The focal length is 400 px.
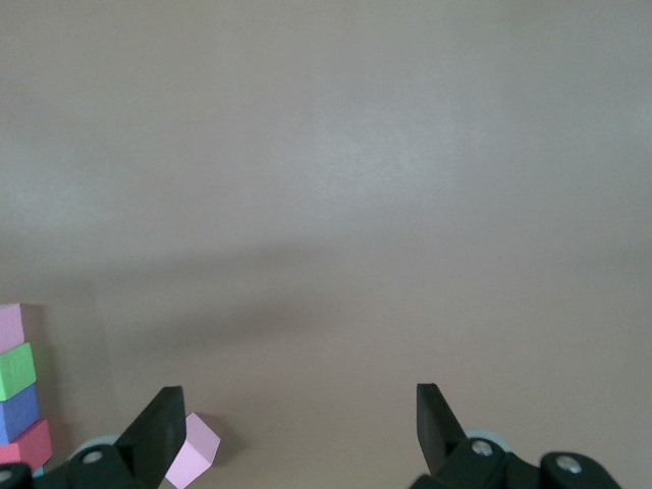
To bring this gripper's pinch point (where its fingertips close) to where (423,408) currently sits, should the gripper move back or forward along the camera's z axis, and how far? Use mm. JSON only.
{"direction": "back", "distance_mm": 26}

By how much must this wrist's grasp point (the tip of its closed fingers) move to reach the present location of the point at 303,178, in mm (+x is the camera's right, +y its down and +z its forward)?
(-25, -155, 398)

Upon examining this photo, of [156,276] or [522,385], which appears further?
[522,385]

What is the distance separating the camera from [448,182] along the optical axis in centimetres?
56.8

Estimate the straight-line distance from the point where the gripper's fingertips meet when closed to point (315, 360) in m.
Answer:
0.446

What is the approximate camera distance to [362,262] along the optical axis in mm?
579

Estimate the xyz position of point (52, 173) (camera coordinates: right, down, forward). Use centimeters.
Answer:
(-38.9, -10.2, 55.0)

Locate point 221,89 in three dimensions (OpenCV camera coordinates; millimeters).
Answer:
(-148, -217, 543)

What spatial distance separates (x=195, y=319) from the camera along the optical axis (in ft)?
1.909

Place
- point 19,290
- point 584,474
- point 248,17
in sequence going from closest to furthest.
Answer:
1. point 584,474
2. point 248,17
3. point 19,290

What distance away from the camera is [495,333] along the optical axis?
59.8 cm

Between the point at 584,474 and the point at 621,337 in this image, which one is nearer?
the point at 584,474

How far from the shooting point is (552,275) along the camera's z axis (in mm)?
589

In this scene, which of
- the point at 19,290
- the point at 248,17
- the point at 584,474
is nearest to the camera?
the point at 584,474

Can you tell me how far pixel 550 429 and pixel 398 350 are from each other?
0.280 meters

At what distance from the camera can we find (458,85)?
55.1cm

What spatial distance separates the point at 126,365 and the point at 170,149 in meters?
0.327

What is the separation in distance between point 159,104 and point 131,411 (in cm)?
45.6

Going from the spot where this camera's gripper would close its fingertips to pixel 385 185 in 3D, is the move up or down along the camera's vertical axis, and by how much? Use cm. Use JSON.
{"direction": "up", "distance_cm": 14.6}

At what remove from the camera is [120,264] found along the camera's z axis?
1.865 ft

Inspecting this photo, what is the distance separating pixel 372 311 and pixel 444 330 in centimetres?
11.5

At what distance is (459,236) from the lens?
0.578 meters

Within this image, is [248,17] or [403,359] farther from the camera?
[403,359]

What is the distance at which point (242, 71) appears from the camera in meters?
0.541

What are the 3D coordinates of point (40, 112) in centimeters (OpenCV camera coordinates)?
(-39.9, -18.5, 54.0)

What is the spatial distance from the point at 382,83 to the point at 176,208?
34.0 cm

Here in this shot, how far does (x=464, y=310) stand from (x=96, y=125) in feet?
1.941
